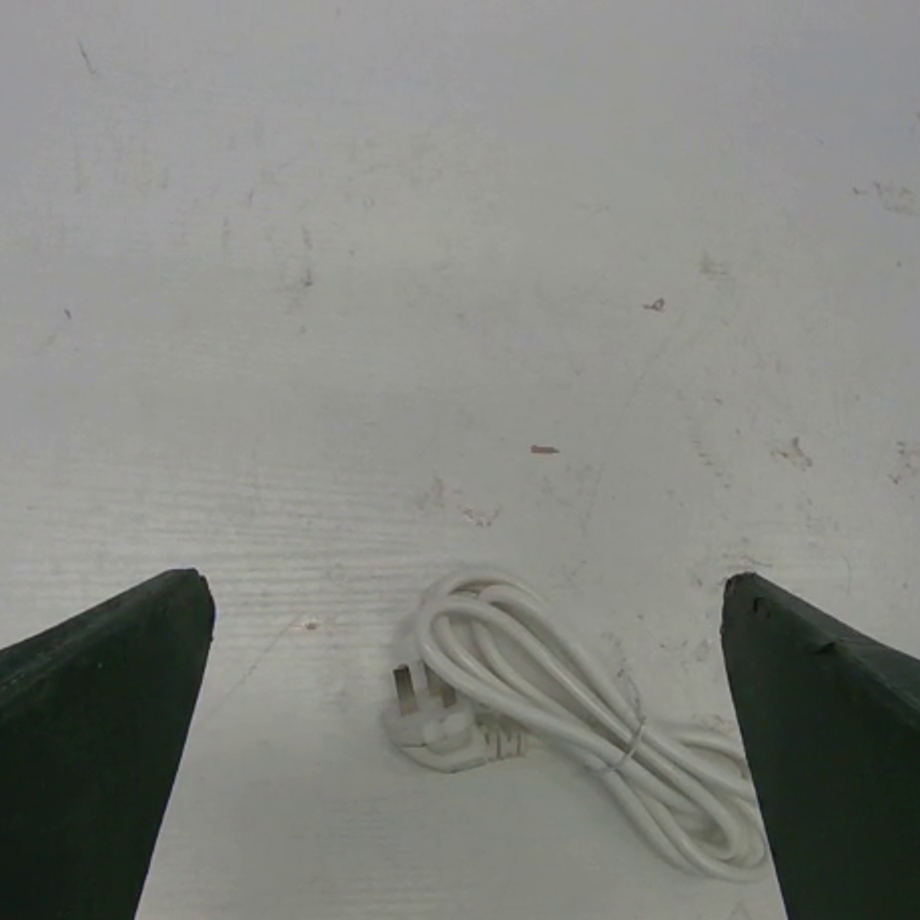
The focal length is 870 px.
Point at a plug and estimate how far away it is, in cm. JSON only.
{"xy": [445, 734], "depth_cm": 34.5}
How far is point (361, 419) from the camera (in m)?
0.37
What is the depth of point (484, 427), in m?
0.38
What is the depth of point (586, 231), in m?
0.41
